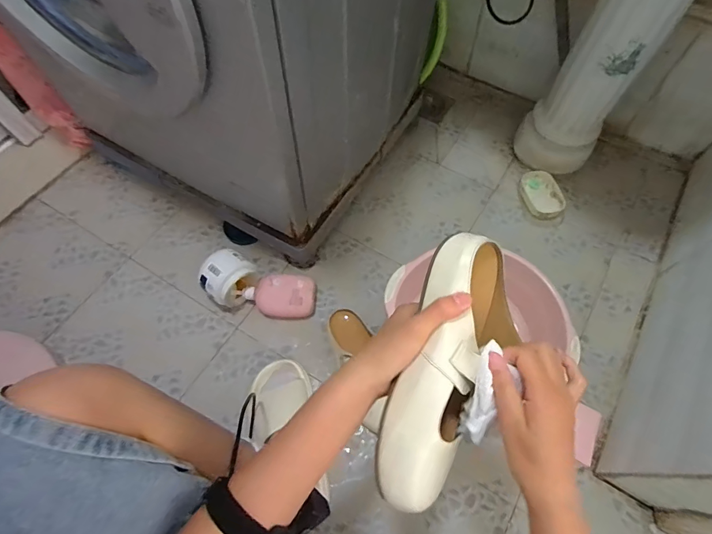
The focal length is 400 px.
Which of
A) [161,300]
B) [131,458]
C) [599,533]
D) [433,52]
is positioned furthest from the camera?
[433,52]

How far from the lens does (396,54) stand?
72.6 cm

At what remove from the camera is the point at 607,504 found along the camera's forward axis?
0.654 m

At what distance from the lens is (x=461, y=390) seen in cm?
33.4

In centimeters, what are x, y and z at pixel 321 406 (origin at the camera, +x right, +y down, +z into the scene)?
(-2.9, 12.0, 33.8)

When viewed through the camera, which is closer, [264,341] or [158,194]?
[264,341]

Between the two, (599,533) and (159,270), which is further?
(159,270)

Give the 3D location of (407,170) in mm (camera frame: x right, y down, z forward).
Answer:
(131, -240, 991)

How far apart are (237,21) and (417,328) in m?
0.353

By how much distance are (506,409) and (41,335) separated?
88.8 cm

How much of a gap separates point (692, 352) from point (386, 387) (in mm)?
551

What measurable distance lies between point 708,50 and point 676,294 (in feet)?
1.776

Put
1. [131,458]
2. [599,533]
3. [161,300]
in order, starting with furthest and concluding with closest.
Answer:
1. [161,300]
2. [599,533]
3. [131,458]

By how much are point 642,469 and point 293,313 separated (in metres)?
0.641

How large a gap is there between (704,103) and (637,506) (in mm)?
880

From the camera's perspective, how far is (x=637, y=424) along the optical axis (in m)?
0.627

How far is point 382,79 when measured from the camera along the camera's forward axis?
0.728m

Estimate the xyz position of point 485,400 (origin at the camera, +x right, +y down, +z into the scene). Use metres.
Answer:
(0.107, 0.110, 0.318)

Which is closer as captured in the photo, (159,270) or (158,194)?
(159,270)

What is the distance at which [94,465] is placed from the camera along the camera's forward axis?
0.967 feet

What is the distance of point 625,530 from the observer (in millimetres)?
632

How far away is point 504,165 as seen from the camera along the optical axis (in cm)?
100.9

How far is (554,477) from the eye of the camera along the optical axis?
0.284m
